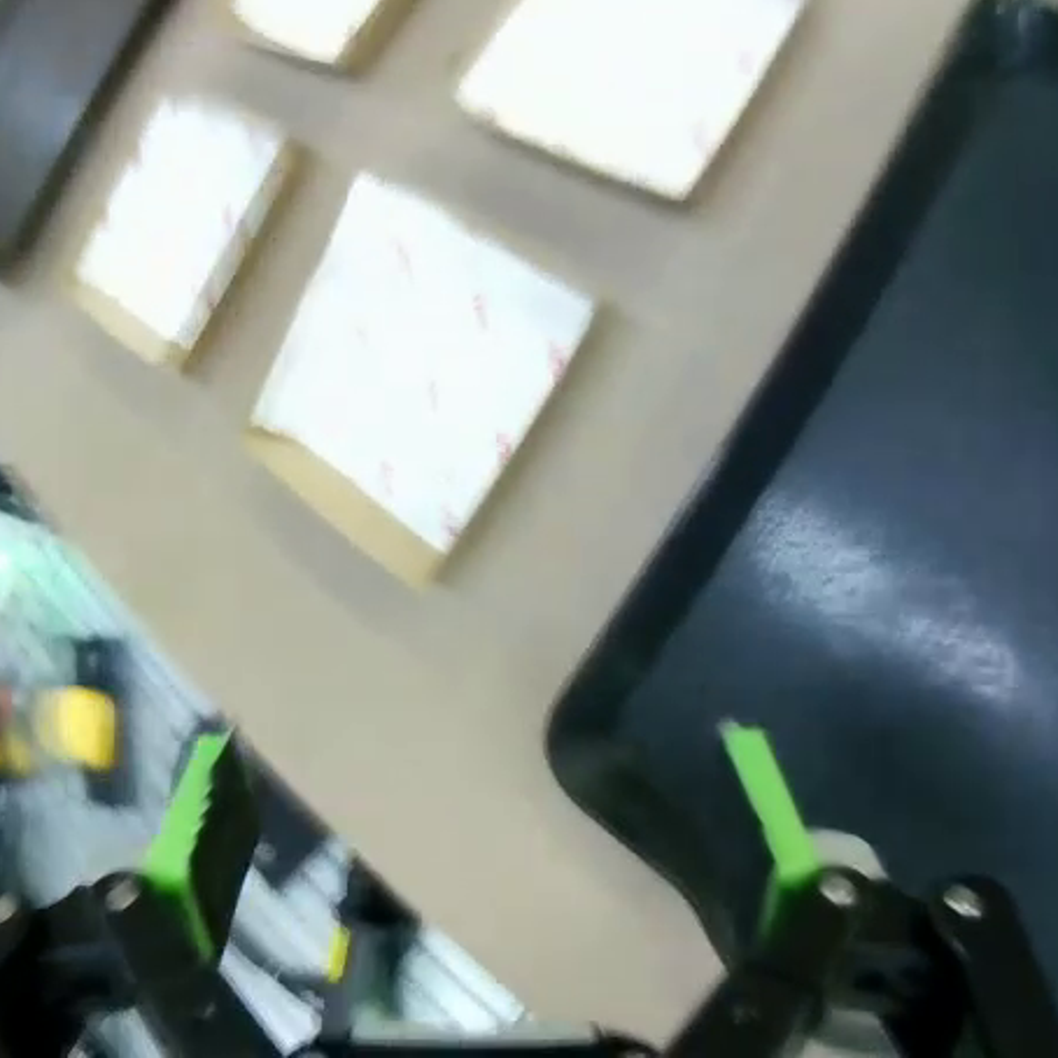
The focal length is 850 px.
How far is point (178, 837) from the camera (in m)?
0.10
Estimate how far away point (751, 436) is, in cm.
29.6
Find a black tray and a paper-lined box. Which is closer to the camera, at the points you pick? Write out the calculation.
Black tray: at (933, 569), depth: about 27.8 cm
Paper-lined box: at (429, 346), depth: about 37.9 cm
Depths: 27.8 < 37.9
Closer to the camera: black tray
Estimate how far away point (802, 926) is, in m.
0.08
